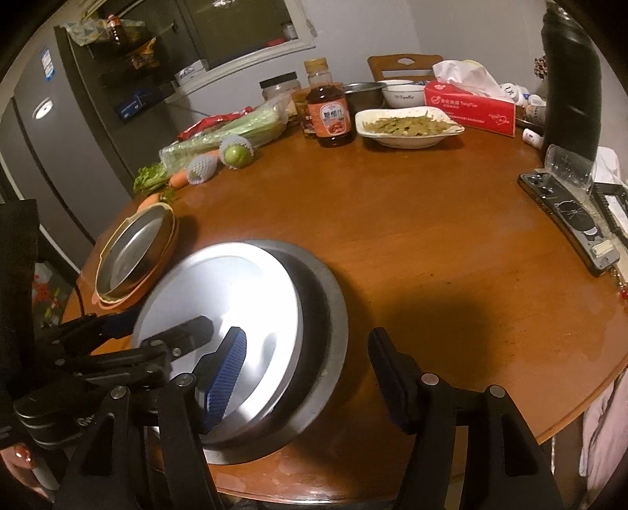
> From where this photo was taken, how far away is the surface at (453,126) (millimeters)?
Roughly 270 mm from the viewpoint.
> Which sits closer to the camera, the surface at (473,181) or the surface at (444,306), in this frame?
That would be the surface at (444,306).
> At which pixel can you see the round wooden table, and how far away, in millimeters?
(412,243), 187 mm
